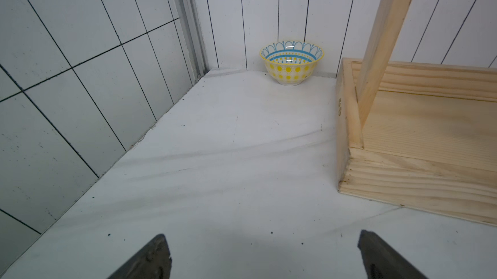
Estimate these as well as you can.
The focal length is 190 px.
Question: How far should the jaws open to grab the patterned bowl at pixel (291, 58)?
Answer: I'd estimate 8.8 centimetres.

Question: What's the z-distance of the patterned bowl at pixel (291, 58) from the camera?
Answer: About 39.2 centimetres from the camera.

